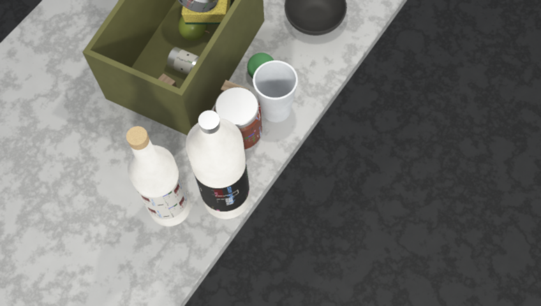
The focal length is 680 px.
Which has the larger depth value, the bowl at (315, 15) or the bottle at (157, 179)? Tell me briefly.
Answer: The more distant is the bowl.
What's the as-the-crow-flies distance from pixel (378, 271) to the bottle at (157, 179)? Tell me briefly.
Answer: Looks like 1.02 metres.
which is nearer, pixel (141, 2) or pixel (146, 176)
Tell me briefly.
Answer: pixel (146, 176)
